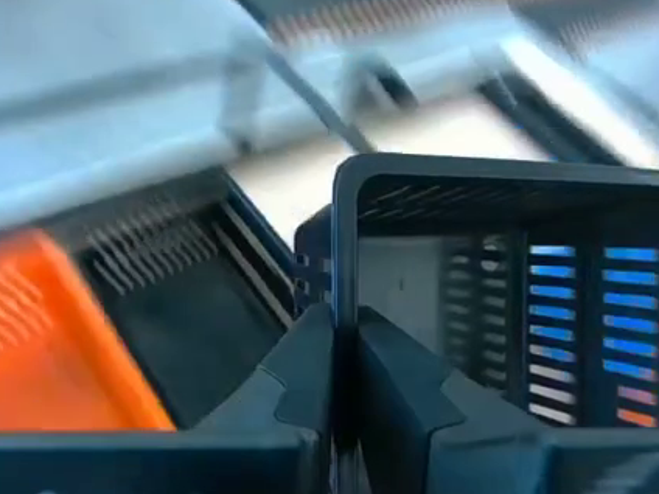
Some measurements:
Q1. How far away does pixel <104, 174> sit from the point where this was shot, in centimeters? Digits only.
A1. 41.6

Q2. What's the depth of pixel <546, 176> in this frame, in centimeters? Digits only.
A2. 11.0

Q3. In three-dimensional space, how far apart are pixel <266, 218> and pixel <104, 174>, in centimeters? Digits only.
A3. 14.3

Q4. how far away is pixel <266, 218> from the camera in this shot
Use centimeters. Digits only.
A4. 43.8

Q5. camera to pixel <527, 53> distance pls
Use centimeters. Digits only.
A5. 70.2

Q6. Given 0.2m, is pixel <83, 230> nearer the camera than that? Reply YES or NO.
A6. NO.

